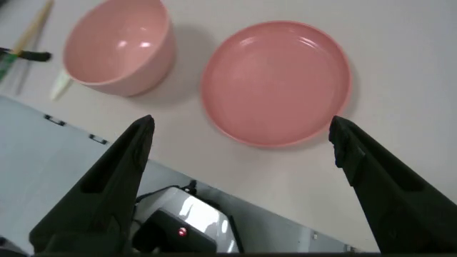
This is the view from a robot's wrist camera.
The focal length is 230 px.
Prompt: If the pink plate near (276, 78) stays put, which way does the pink bowl near (119, 53) go to reach it, right or left?
Response: right

Prompt: In the robot's view, is the pink plate near (276, 78) narrower than 70 mm?
Response: no

